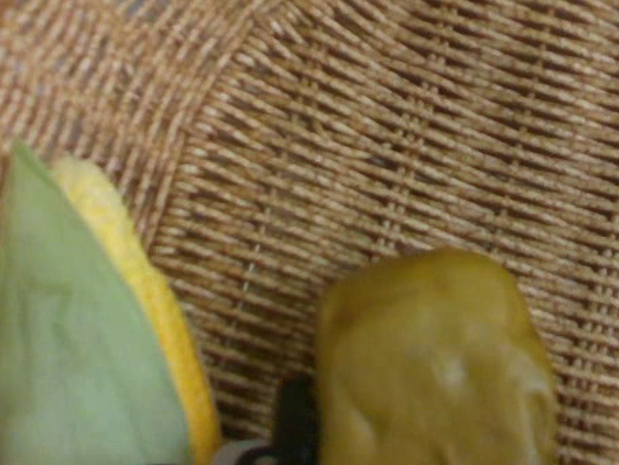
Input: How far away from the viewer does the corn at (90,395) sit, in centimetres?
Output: 17.2 cm
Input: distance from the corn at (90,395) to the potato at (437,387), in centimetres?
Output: 7.2 cm
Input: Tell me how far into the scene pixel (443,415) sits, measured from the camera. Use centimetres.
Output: 17.0 cm
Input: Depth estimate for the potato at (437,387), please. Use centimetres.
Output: 17.1 cm
